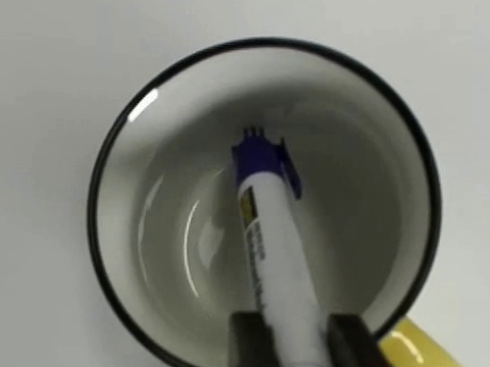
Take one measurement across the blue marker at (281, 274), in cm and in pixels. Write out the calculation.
True span ~ 1.4 cm
Edges: (252, 279), (309, 270)
Span in the image = sqrt((309 - 252)**2 + (279 - 270)**2) = 58 px
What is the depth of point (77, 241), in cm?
30.1
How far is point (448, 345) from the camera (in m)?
0.266
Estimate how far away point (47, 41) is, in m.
0.311
